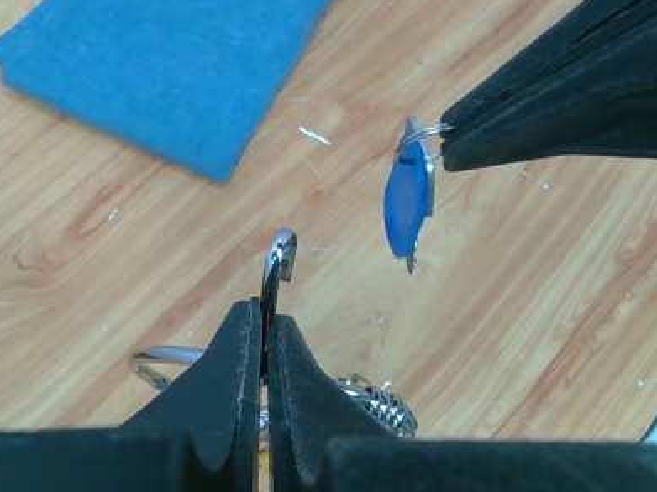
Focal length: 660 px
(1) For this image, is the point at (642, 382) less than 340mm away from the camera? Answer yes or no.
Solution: No
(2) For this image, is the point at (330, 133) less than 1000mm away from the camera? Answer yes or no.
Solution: Yes
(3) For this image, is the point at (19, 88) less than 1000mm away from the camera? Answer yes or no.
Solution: Yes
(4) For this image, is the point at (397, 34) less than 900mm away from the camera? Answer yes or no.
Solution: Yes
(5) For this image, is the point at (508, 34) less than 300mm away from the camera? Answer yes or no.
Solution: No
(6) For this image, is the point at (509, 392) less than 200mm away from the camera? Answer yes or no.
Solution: No
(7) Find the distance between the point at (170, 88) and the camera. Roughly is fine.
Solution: 470mm.
